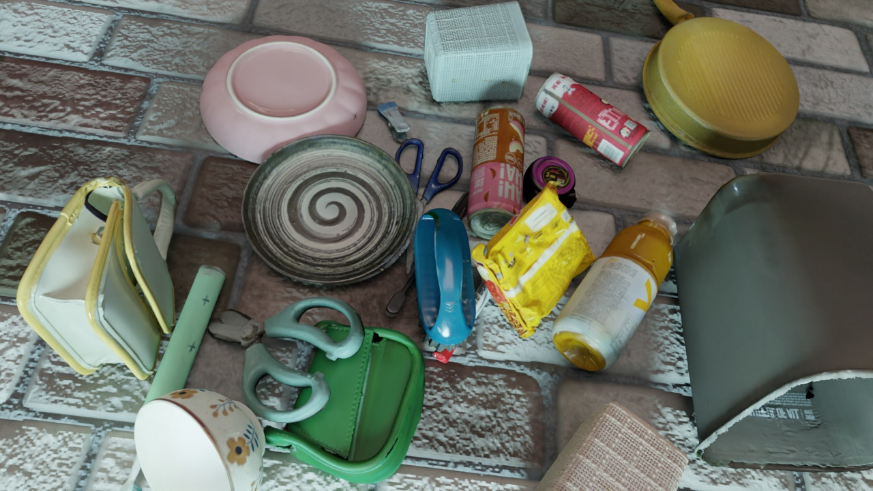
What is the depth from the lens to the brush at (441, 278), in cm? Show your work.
Edges: (440, 208), (449, 349)
True span parallel to the image plane ≈ 13.3 cm
Span in pixels = √((449 − 440)² + (349 − 208)²) = 141 px
Focal length ≈ 630 px
Depth = focal length × true span / span in pixels = 630 × 13.3 / 141 = 59.4 cm
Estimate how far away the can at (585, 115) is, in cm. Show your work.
Edges: (541, 87), (637, 150)
True span parallel to the image plane ≈ 13.7 cm
Span in pixels = √((637 − 541)² + (150 − 87)²) = 115 px
Depth = focal length × true span / span in pixels = 630 × 13.7 / 115 = 75.1 cm
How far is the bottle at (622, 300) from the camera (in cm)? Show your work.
Edges: (667, 214), (570, 362)
True span parallel to the image plane ≈ 17.6 cm
Span in pixels = √((667 − 570)² + (362 − 214)²) = 177 px
Depth = focal length × true span / span in pixels = 630 × 17.6 / 177 = 62.6 cm
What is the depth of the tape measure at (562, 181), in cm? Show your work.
Edges: (523, 182), (575, 182)
True span parallel to the image plane ≈ 5.8 cm
Span in pixels = 575 − 523 = 52 px
Depth = focal length × true span / span in pixels = 630 × 5.8 / 52 = 70.3 cm
